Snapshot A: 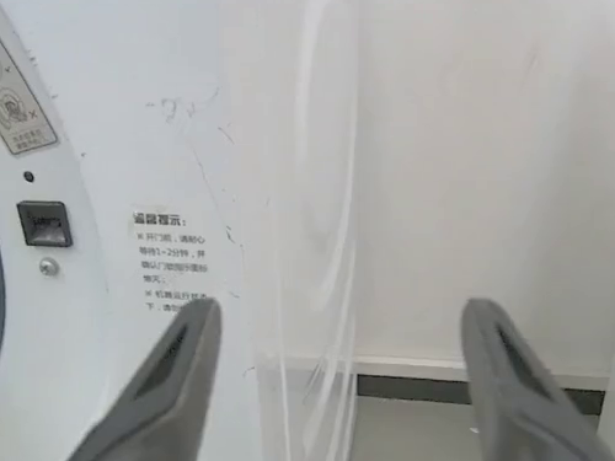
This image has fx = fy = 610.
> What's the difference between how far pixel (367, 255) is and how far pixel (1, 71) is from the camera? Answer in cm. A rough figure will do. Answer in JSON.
{"estimate_cm": 55}
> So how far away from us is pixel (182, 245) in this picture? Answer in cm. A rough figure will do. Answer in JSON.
{"estimate_cm": 26}
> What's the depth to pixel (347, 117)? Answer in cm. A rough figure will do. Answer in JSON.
{"estimate_cm": 62}
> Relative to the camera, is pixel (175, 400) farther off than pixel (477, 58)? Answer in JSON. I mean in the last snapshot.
{"estimate": false}
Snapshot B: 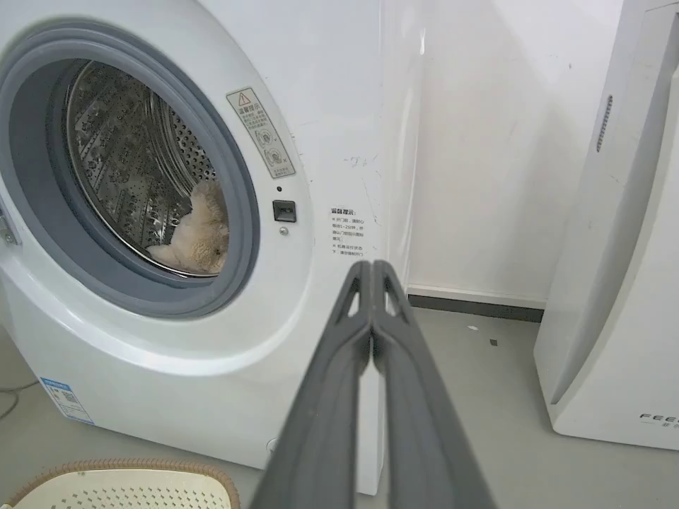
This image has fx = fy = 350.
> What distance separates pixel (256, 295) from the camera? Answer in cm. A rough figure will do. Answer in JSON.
{"estimate_cm": 42}
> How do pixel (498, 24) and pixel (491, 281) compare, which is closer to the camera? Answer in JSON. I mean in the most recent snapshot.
{"estimate": "pixel (498, 24)"}
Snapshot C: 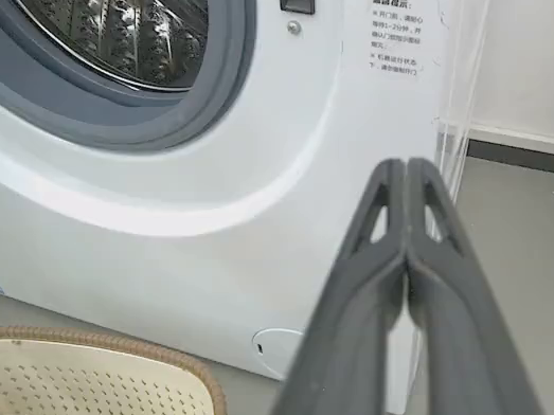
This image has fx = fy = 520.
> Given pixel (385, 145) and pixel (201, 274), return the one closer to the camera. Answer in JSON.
{"estimate": "pixel (385, 145)"}
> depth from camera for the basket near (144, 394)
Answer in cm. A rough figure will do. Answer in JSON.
{"estimate_cm": 56}
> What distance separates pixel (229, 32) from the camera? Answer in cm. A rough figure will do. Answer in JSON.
{"estimate_cm": 36}
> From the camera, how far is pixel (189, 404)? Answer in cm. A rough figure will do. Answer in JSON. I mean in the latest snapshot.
{"estimate_cm": 54}
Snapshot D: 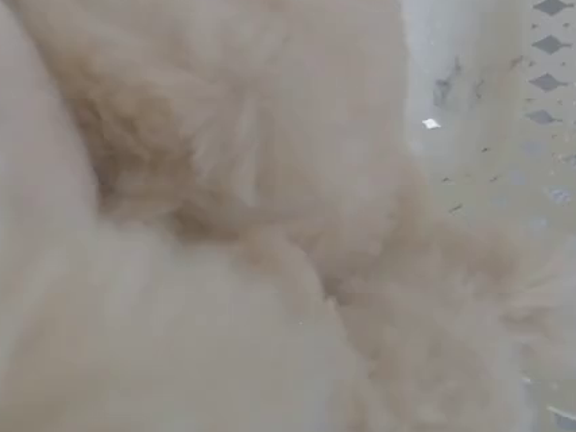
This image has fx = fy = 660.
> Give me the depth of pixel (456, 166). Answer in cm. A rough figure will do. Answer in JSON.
{"estimate_cm": 28}
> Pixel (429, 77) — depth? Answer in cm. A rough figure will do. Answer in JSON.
{"estimate_cm": 28}
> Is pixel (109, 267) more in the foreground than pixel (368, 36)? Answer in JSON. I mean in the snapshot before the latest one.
{"estimate": false}
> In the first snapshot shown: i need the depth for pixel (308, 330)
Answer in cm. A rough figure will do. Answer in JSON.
{"estimate_cm": 41}
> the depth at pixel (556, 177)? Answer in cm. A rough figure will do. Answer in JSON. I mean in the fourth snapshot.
{"estimate_cm": 26}
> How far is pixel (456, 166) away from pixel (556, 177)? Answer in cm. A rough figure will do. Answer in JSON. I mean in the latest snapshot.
{"estimate_cm": 3}
